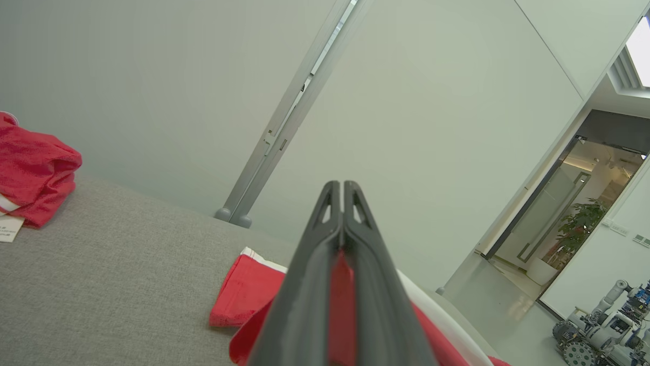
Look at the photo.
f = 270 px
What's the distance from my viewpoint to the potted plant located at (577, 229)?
352.8 centimetres
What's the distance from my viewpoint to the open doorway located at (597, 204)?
340.2 centimetres
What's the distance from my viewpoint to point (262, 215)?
82.0 centimetres
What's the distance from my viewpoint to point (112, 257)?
28.6 centimetres
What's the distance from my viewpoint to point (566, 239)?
362.9 centimetres
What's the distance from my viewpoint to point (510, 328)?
237.5 centimetres
